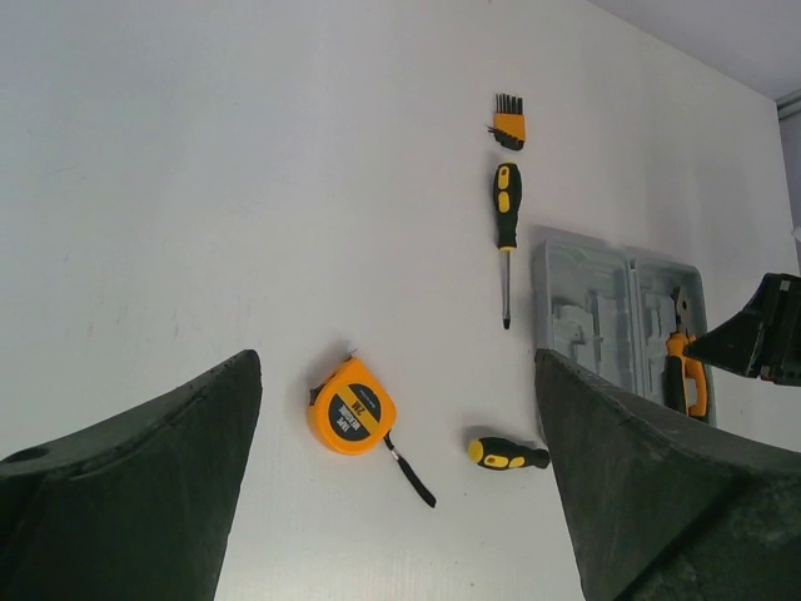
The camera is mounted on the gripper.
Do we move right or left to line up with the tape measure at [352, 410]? My answer: left.
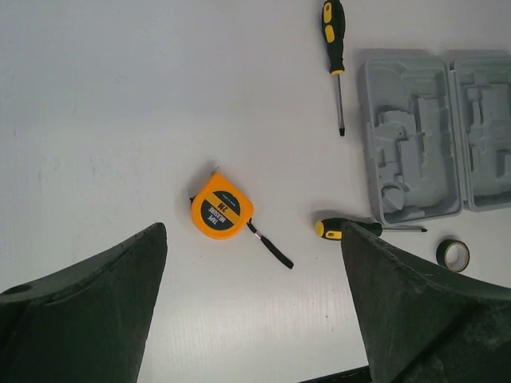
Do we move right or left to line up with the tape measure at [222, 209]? My answer: left.
